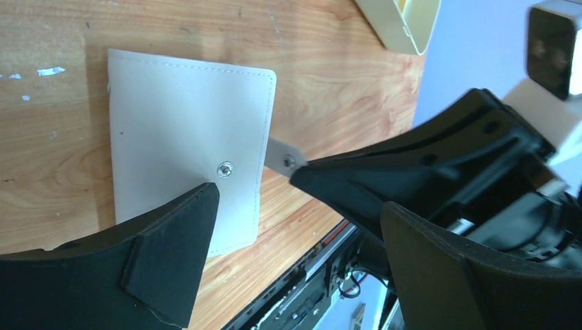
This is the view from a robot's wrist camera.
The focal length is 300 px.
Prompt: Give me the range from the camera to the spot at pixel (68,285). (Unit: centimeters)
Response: 6.3 centimeters.

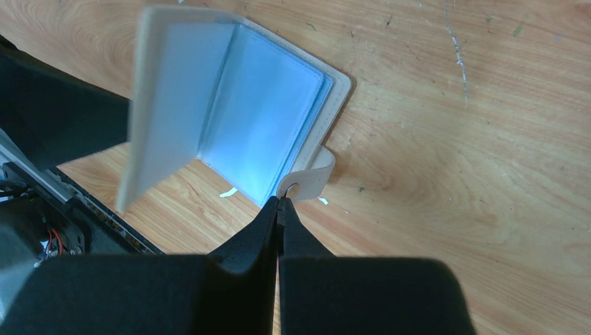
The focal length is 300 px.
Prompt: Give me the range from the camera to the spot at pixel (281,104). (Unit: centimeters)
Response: 17.5 centimeters.

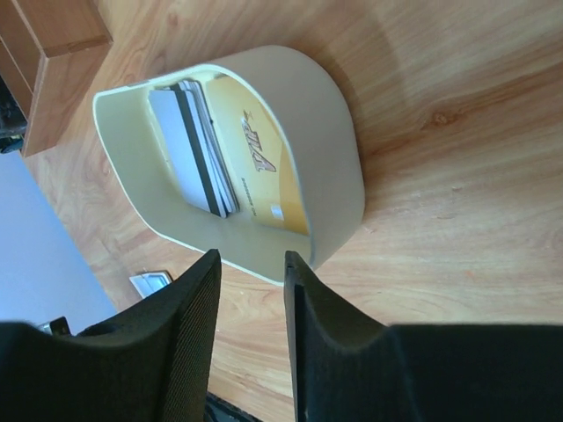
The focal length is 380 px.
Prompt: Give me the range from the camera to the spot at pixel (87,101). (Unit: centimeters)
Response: 37.1 centimeters.

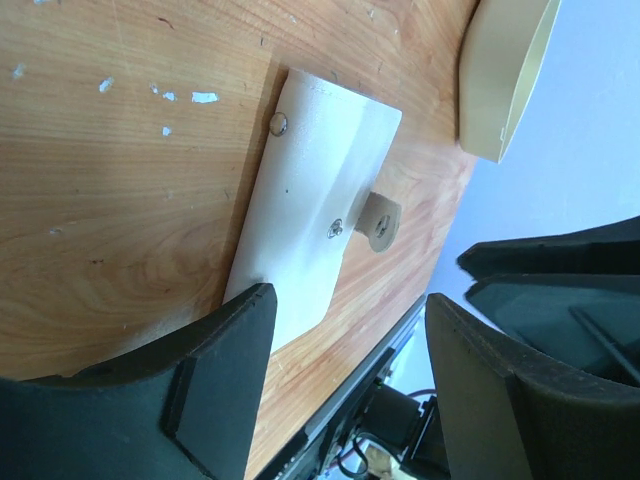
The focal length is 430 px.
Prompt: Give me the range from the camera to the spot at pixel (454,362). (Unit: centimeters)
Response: 10.1 centimeters.

